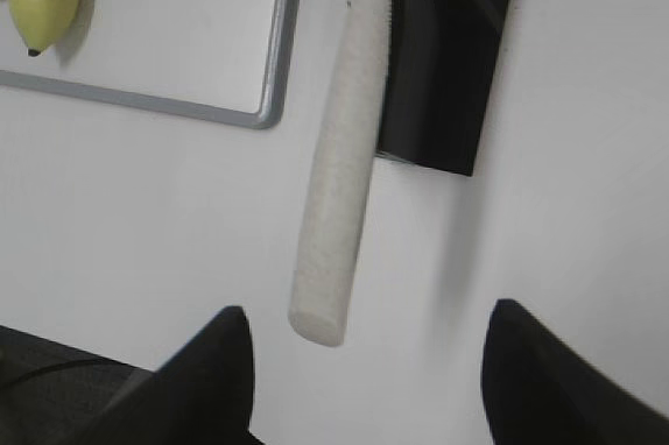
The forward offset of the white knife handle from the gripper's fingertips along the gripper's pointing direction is 3.1 in.
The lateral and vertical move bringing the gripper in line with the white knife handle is 0.2 in left and 0.9 in up.
